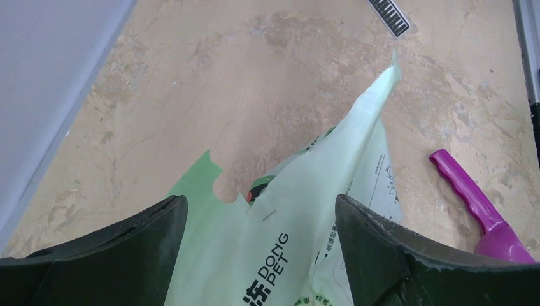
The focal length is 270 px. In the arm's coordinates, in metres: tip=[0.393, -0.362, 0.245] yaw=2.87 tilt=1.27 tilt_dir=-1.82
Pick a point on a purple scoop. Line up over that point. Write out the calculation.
Purple scoop: at (499, 245)
Going straight down, the gripper lands at: (268, 219)
Gap right in the picture ≈ 0.242 m
Gap up in the picture ≈ -0.003 m
Picture right, in the arm's axes = (cos(yaw), sin(yaw)) = (cos(2.87), sin(2.87)) = (-0.963, 0.268)
Picture up, in the arm's axes = (-sin(yaw), cos(yaw)) = (-0.268, -0.963)
Move = gap right × picture right + gap up × picture up = 0.242 × (-0.963, 0.268) + (-0.003) × (-0.268, -0.963) = (-0.232, 0.068) m
New position = tip + move = (0.393, -0.362) + (-0.232, 0.068) = (0.161, -0.294) m
Distance to move = √((-0.232)² + 0.068²) = 0.242 m
Lined up already (within 0.02 m)? 0.242 ≥ 0.02, so no
